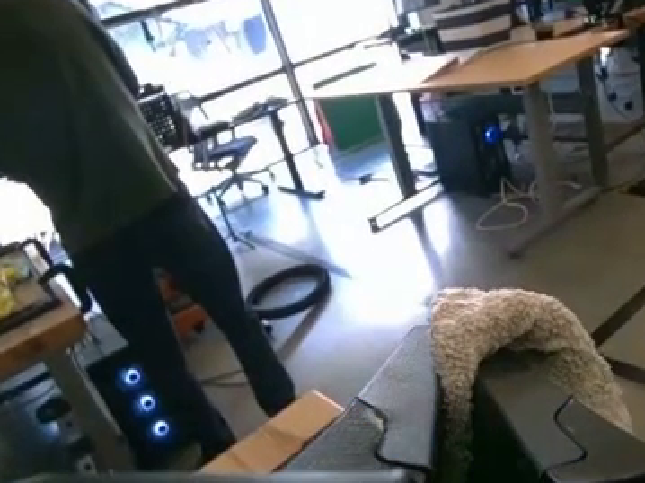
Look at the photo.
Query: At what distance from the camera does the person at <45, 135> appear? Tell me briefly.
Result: The distance from the camera to the person at <45, 135> is 1.53 m.
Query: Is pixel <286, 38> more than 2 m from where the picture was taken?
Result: Yes
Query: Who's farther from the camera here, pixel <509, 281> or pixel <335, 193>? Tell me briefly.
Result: When pixel <509, 281> and pixel <335, 193> are compared by camera distance, the farther is pixel <335, 193>.
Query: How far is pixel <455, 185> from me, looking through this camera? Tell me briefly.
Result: Pixel <455, 185> has a depth from the camera of 3.85 m.
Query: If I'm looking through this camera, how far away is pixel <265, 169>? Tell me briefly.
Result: Pixel <265, 169> appears at a camera distance of 4.95 m.
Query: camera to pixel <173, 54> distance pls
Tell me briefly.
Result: Pixel <173, 54> has a depth from the camera of 5.11 m.
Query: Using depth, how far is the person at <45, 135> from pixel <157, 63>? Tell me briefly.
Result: The real-world distance between the person at <45, 135> and pixel <157, 63> is approximately 3.81 m.
